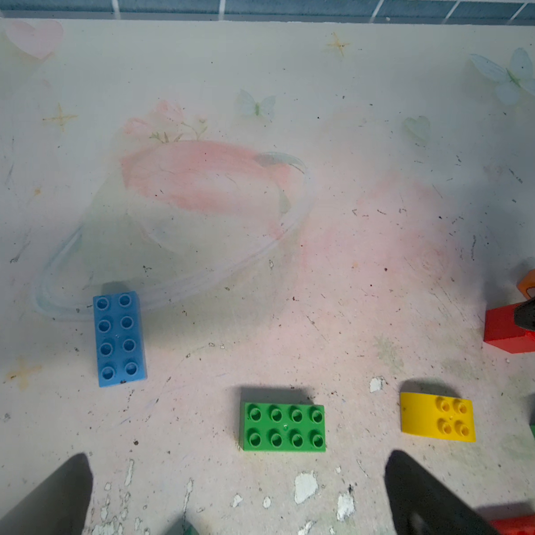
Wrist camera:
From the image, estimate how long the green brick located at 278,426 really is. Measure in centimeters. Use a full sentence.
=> The true length of the green brick located at 278,426, not its pixel size, is 6.4 cm.
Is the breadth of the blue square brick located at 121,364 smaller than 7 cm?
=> yes
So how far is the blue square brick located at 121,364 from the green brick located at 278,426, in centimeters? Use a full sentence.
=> The vector from the blue square brick located at 121,364 to the green brick located at 278,426 has a length of 12.4 cm.
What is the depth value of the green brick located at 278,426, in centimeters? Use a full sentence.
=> The camera is separated from the green brick located at 278,426 by 22.4 cm.
